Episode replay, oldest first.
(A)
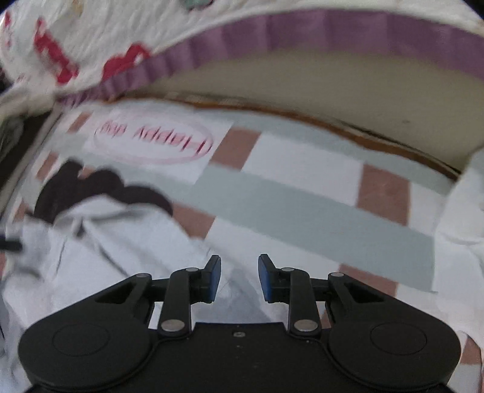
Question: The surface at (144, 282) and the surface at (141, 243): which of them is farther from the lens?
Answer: The surface at (141, 243).

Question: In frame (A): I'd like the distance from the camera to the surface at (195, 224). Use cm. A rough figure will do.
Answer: 23 centimetres.

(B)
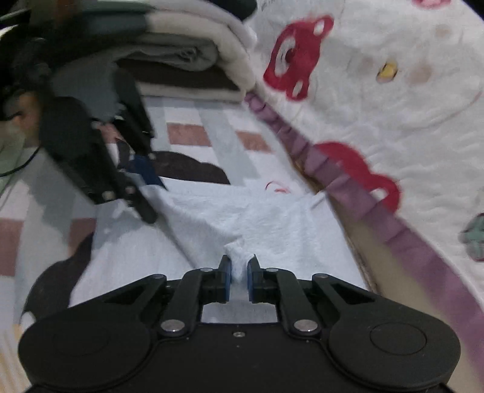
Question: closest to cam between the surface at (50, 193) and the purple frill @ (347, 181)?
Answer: The surface at (50, 193).

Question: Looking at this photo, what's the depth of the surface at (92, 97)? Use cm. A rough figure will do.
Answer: 13 centimetres.

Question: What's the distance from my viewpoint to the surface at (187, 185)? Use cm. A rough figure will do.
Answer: 28 centimetres.

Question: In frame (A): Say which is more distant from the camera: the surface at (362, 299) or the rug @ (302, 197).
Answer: The rug @ (302, 197).

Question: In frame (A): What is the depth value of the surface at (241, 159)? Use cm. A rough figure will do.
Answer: 26 centimetres.

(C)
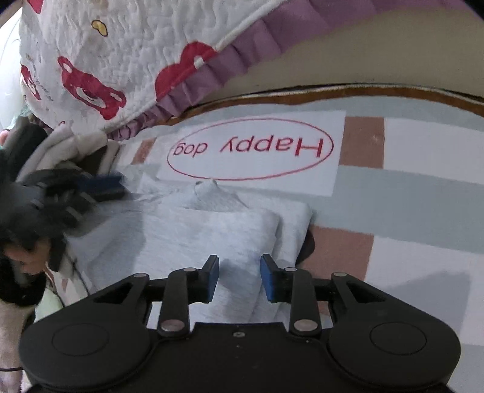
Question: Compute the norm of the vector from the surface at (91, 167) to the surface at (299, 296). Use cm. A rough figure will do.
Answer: 60 centimetres.

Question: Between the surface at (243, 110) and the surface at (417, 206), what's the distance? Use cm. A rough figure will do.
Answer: 27 centimetres.

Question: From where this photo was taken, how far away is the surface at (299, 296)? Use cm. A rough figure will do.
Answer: 7 centimetres.

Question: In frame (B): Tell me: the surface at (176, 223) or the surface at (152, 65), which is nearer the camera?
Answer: The surface at (176, 223).

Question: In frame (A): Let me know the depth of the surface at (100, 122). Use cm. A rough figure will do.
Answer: 37 centimetres.

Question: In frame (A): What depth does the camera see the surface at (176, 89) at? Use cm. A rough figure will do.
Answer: 34 centimetres.

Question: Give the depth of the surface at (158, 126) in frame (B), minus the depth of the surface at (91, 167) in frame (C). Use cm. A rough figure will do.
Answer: -14 centimetres.

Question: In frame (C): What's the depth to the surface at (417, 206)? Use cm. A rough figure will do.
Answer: 15 centimetres.

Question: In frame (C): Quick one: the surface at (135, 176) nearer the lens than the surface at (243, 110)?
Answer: Nope.

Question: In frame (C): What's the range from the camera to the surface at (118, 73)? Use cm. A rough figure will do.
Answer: 35 centimetres.

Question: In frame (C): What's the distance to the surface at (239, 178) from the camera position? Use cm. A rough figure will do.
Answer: 26 centimetres.

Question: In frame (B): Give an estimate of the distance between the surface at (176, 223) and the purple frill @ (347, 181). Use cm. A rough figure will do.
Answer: 29 centimetres.

